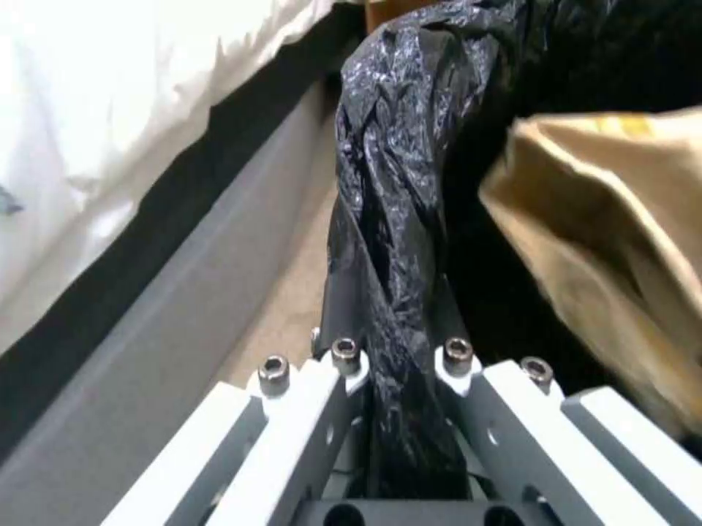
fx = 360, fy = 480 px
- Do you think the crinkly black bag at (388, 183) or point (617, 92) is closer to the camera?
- The crinkly black bag at (388, 183)
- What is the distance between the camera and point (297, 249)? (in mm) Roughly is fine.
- 816 millimeters
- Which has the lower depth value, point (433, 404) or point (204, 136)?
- Point (433, 404)
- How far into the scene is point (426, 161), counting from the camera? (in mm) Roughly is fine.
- 109 millimeters
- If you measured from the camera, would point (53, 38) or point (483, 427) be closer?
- Point (483, 427)
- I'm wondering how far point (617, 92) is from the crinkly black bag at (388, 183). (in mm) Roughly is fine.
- 113 millimeters
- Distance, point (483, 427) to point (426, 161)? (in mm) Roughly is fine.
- 59 millimeters
